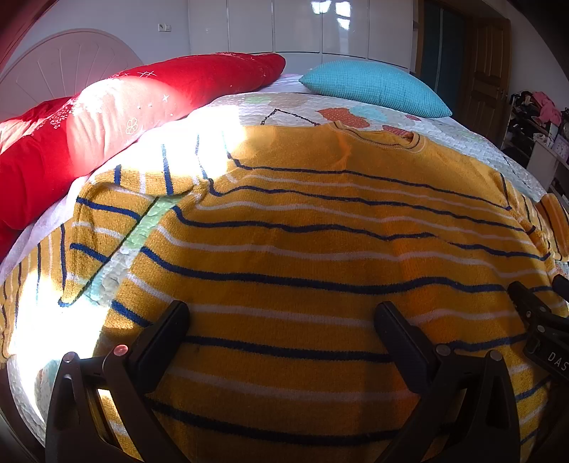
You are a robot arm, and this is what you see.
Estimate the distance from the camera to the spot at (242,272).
11.8 centimeters.

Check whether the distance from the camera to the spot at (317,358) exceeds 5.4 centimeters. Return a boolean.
True

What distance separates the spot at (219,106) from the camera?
42.6 centimeters.

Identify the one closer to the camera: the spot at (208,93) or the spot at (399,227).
The spot at (399,227).

